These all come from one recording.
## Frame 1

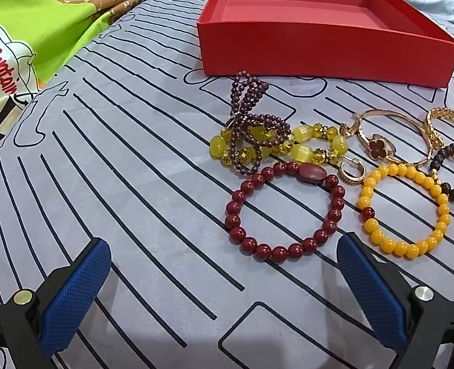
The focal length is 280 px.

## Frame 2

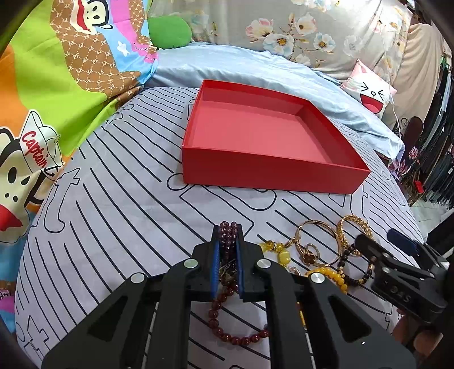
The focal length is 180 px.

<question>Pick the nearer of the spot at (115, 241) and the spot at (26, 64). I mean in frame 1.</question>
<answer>The spot at (115, 241)</answer>
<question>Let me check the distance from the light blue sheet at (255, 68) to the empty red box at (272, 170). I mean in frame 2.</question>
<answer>Approx. 57.4 centimetres</answer>
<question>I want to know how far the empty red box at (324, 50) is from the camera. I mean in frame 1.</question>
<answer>Approx. 18.9 centimetres</answer>
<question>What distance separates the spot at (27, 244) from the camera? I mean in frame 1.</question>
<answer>Approx. 13.5 centimetres</answer>
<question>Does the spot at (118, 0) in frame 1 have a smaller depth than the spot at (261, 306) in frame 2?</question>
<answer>No</answer>
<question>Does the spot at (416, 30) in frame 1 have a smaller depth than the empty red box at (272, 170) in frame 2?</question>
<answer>No</answer>
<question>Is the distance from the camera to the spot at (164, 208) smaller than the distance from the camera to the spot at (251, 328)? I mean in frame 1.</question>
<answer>No</answer>
